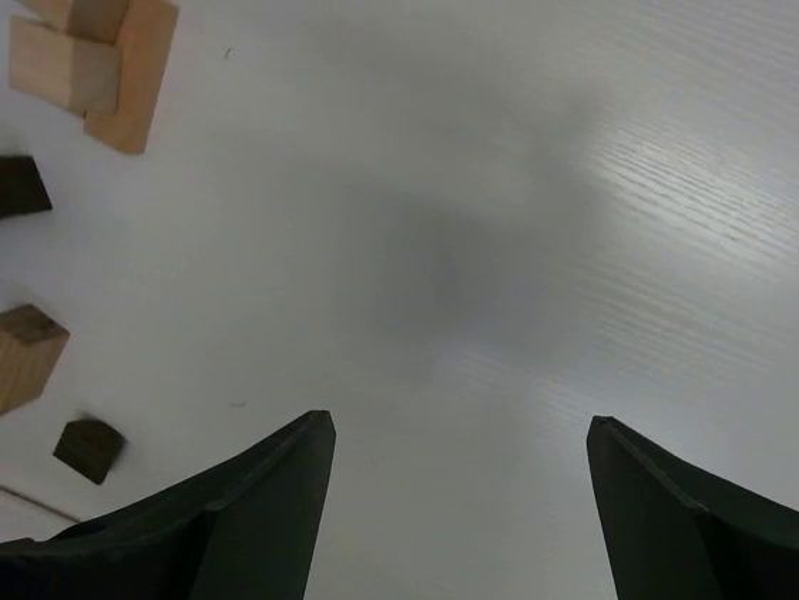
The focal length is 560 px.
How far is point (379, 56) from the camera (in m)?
0.257
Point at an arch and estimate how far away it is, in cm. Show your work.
Position in the image: (23, 185)
Edge pixels: (26, 156), (26, 214)
Apparent span = 214 - 156 = 58 px
Physical span ≈ 3.2 cm
Distance = focal length · physical span / apparent span = 560 · 3.2 / 58 = 30.9 cm
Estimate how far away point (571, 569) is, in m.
0.336
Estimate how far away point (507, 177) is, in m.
0.267
